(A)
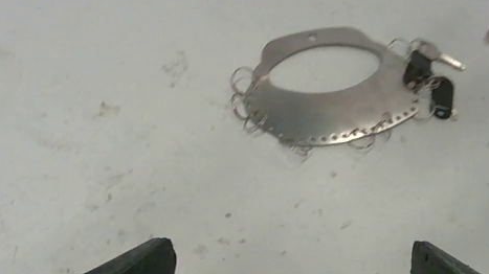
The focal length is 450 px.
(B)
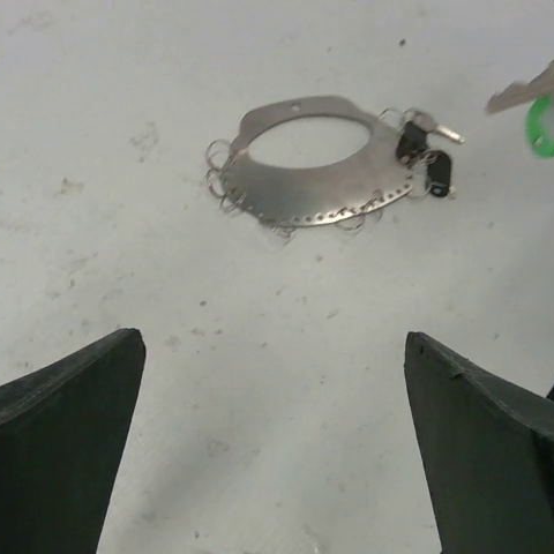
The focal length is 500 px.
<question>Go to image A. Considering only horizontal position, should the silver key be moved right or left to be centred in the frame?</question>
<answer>left</answer>
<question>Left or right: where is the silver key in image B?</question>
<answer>right</answer>
